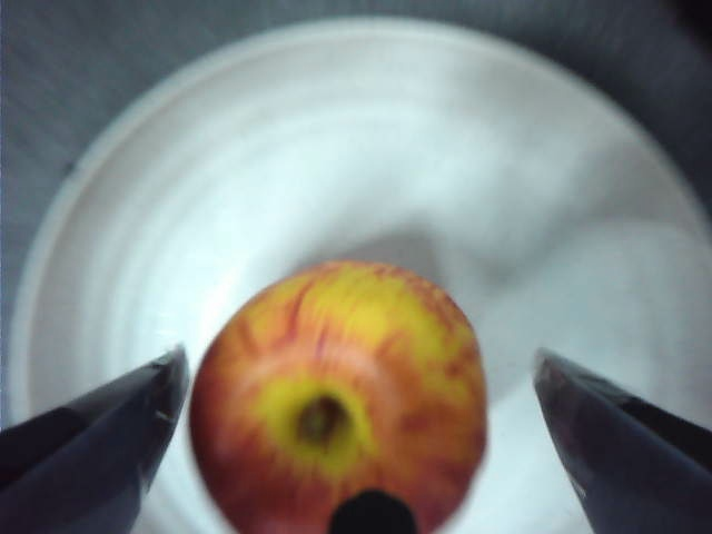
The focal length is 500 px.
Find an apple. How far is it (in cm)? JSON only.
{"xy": [339, 386], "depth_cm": 9.7}
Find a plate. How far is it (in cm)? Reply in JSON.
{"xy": [426, 147], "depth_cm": 14.7}
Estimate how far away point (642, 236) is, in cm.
15.2
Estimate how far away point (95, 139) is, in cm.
16.2
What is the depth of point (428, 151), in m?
0.147
